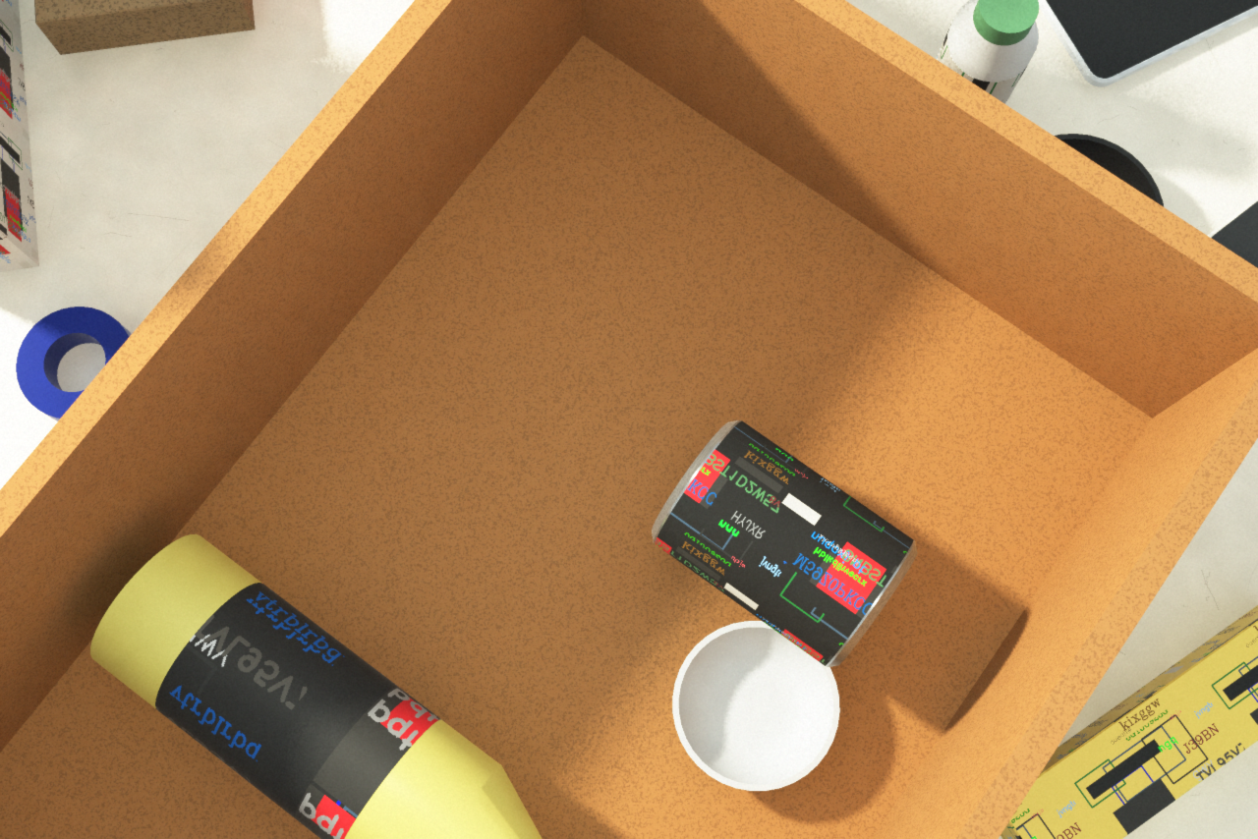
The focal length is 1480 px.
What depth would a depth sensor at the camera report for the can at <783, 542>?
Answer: 68.0 centimetres
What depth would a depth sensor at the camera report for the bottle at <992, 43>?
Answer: 74.4 centimetres
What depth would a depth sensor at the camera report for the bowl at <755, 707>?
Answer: 73.8 centimetres
